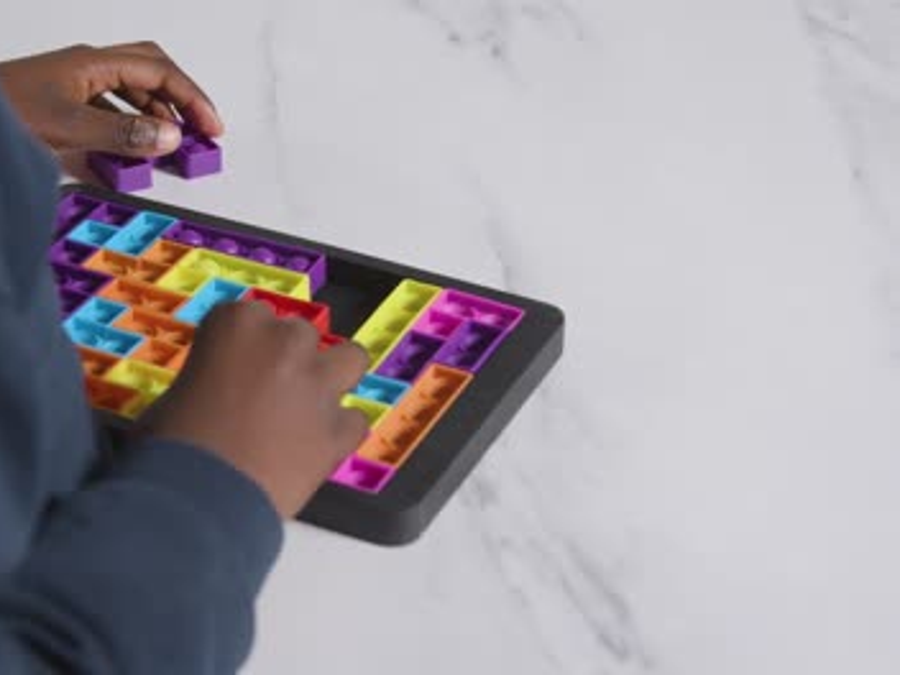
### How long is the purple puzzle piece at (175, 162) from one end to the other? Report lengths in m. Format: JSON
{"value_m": 0.06}

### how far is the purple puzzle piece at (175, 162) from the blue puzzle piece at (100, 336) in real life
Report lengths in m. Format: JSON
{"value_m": 0.19}

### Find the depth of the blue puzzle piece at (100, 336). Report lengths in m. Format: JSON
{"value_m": 1.26}

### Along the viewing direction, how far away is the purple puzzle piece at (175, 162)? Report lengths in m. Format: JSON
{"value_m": 1.42}

